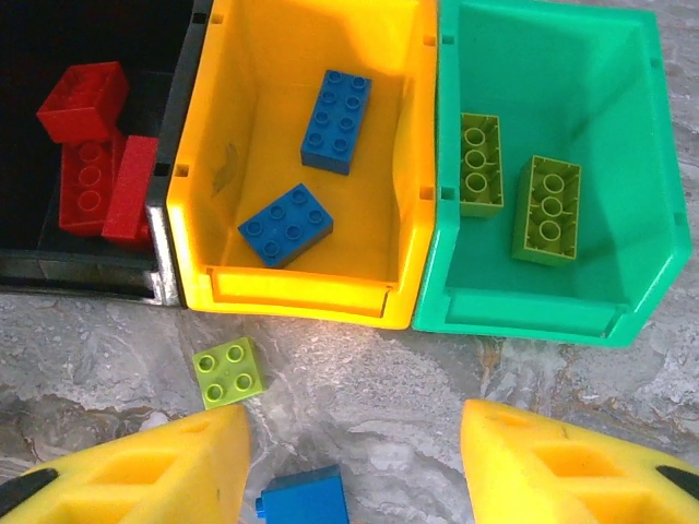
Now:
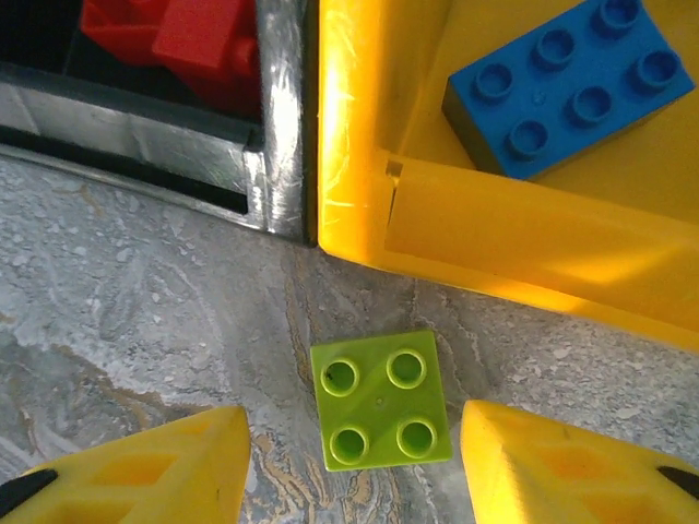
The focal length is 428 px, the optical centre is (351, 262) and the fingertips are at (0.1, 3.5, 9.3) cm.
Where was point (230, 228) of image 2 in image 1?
[145, 311]
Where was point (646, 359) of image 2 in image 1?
[351, 334]
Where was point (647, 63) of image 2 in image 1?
[311, 215]
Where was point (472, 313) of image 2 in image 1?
[272, 329]
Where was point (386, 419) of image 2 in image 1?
[230, 379]
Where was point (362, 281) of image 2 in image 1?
[217, 324]
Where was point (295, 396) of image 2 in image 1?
[190, 389]
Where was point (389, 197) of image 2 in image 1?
[210, 281]
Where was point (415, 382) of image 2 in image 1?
[239, 358]
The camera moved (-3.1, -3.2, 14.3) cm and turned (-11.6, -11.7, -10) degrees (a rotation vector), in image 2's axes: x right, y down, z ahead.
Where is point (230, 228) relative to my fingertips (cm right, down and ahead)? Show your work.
Match in image 1: (145, 311)
Lens distortion: small
Without the rotation = (145, 311) rotated by (11.6, 11.7, 10) degrees = (246, 197)
Shift in y = 197 - 228 = -31 px
Pixels from centre = 197 - 262 = -65 px
Depth = (focal length × move down - pixels from centre × move ahead) / shift = (428 × (-3.2) - (-65) × 14.3) / (-31) = (-1369.6 - (-929.5)) / (-31) = -440.1 / (-31) = 14.2 cm
Right of the camera = (x - centre x) × depth / focal length = (230 - 351) × 14.2 / 428 = -4.0 cm
Down from the camera = (y - centre y) × depth / focal length = (228 - 262) × 14.2 / 428 = -1.1 cm
Offset = (right, down, depth) - fingertips = (-4.0, -1.1, 14.2) - (0.1, 3.5, 9.3) = (-4.1, -4.6, 4.9) cm
Would closing now pinch that exact spot? no
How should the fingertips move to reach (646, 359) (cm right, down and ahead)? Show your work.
Match in image 1: (351, 334)
Lens distortion: small
Without the rotation = (351, 334) rotated by (11.6, 11.7, 10) degrees = (434, 254)
Shift in x = 434 - 646 = -212 px
Pixels from centre = 434 - 351 = 83 px
Depth = (focal length × move right - pixels from centre × move ahead) / shift = (428 × (-3.1) - 83 × 14.3) / (-212) = (-1326.8 - 1186.9) / (-212) = -2513.7 / (-212) = 11.9 cm
Right of the camera = (x - centre x) × depth / focal length = (646 - 351) × 11.9 / 428 = 8.2 cm
Down from the camera = (y - centre y) × depth / focal length = (359 - 262) × 11.9 / 428 = 2.7 cm
Offset = (right, down, depth) - fingertips = (8.2, 2.7, 11.9) - (0.1, 3.5, 9.3) = (8.1, -0.8, 2.6) cm
Would closing now pinch that exact spot? no
